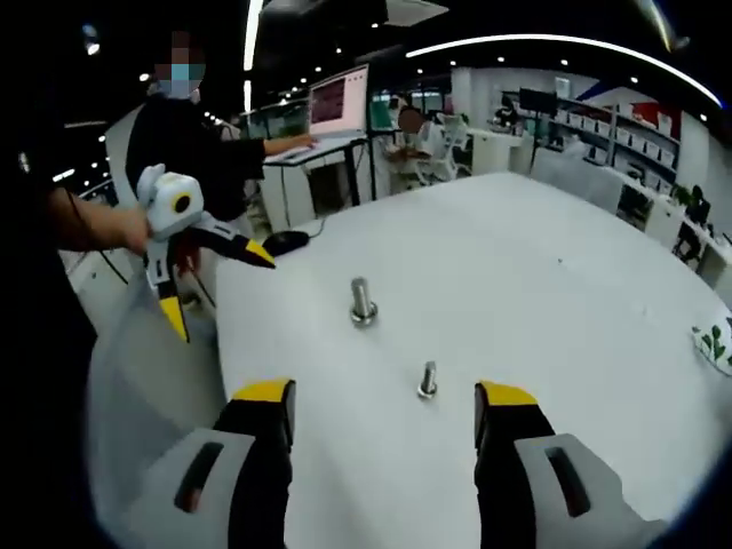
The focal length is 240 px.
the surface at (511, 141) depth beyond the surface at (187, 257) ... 221 cm.
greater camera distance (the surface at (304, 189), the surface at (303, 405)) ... The surface at (304, 189).
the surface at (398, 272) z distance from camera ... 40 cm.
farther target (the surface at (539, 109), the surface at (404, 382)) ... The surface at (539, 109).
